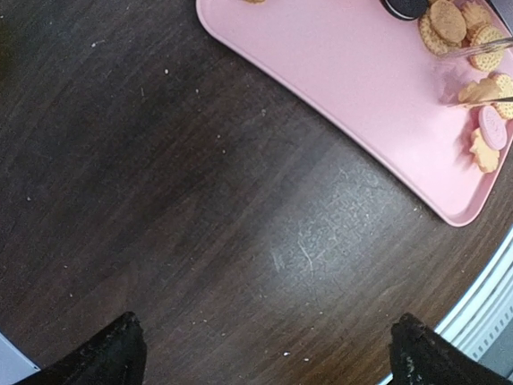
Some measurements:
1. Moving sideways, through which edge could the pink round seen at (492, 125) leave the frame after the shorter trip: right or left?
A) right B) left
A
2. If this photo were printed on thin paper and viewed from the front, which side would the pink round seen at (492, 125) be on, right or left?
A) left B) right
B
